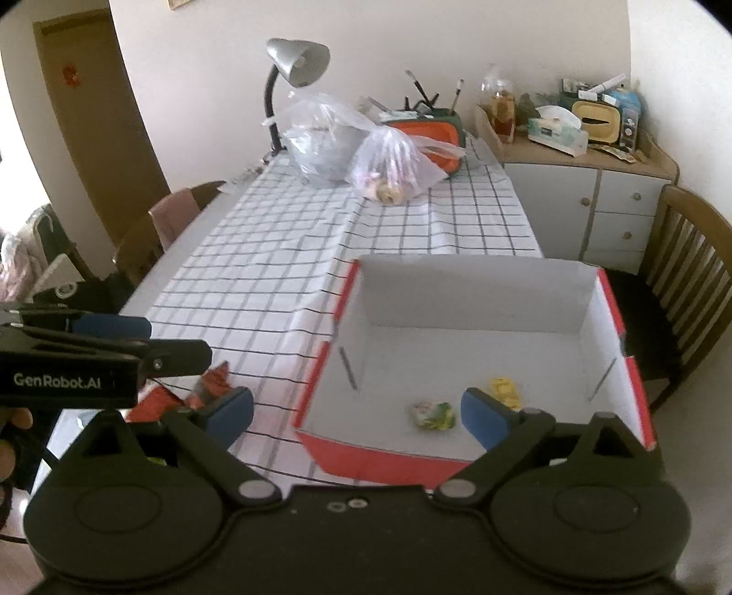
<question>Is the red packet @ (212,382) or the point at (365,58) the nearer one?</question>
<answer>red packet @ (212,382)</answer>
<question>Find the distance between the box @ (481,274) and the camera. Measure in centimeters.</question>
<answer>34.6</answer>
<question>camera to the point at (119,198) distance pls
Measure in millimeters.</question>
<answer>1912</answer>
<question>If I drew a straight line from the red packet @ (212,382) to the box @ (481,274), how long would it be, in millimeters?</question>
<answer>319</answer>
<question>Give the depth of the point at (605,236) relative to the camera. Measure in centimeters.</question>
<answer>80.0</answer>
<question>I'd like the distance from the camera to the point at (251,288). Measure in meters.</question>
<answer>0.542</answer>
